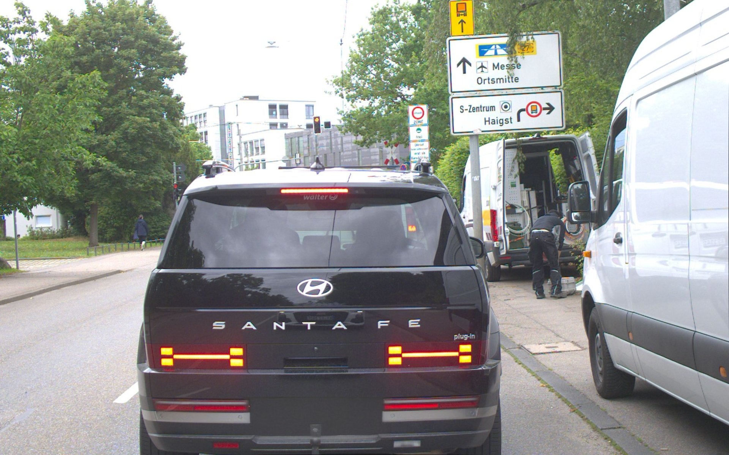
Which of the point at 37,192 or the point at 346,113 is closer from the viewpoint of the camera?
the point at 37,192

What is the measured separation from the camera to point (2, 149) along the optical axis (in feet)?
107

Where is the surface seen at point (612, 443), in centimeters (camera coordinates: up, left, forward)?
(-139, -159, 826)

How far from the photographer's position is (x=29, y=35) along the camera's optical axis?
114ft

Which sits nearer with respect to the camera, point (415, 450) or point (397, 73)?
point (415, 450)

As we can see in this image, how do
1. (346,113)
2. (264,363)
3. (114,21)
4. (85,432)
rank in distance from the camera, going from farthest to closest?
(346,113)
(114,21)
(85,432)
(264,363)

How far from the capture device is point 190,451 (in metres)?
6.01

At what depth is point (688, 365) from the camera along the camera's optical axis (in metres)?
7.04

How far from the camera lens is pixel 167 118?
59.8 m

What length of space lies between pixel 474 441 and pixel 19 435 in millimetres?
3876

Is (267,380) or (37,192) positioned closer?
(267,380)

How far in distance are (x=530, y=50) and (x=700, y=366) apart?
16.4 m

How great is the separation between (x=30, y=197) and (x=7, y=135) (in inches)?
138

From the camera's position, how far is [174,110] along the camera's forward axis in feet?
193

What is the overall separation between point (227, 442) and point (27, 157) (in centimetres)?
2916

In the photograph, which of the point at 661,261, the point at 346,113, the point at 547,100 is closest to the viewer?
the point at 661,261

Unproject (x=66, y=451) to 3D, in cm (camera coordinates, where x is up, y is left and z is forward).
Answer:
(-142, 185, 814)

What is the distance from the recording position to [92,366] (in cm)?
1267

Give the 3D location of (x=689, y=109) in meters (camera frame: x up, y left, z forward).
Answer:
(0.62, -1.80, 7.16)

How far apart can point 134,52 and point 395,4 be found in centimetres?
1272

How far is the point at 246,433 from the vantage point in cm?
602

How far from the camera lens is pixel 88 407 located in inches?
393

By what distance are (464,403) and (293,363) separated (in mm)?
823
